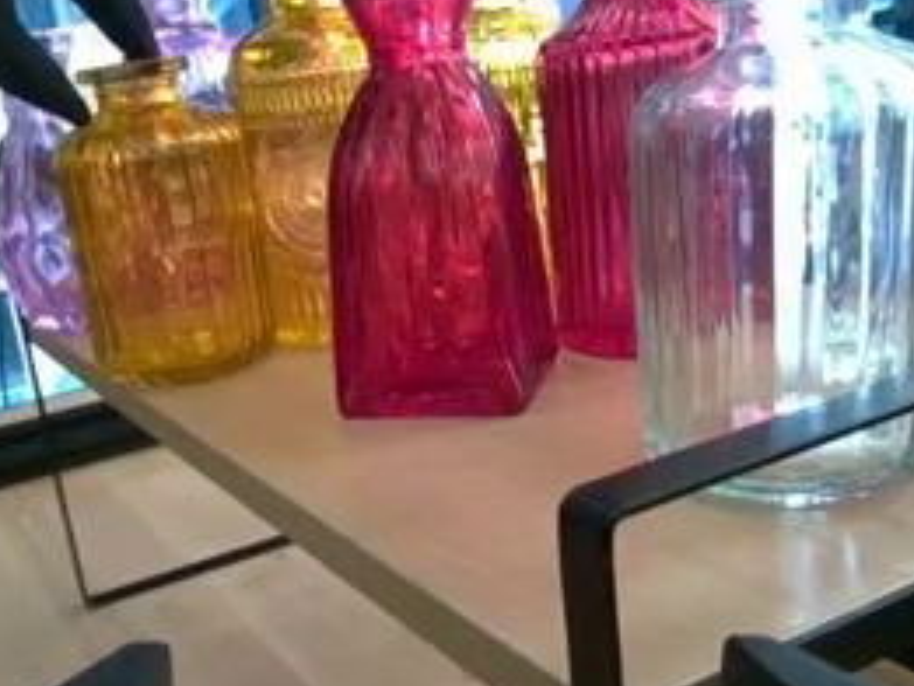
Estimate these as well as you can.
As the crow flies, the yellow vase at column 155, row 176 to the red vase at column 442, row 344 is 112 mm.
When the red vase at column 442, row 344 and the yellow vase at column 155, row 176 are compared by distance to the camera, the closer is the red vase.
For the yellow vase at column 155, row 176, the width is 57 mm.
Based on the photo, the length of the yellow vase at column 155, row 176 is estimated at 97 mm.
